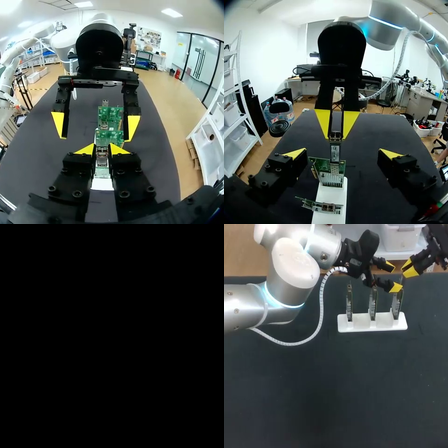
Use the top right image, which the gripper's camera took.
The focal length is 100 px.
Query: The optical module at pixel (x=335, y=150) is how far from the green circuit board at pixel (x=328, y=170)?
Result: roughly 0.07 m
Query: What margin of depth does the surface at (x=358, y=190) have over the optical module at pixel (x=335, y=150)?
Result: roughly 0.07 m
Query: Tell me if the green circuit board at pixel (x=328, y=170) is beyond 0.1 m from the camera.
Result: yes
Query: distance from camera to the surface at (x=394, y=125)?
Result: roughly 0.47 m
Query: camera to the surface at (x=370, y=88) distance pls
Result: roughly 2.50 m
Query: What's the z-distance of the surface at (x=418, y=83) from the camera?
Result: roughly 1.91 m
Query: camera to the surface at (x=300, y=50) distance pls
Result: roughly 2.62 m
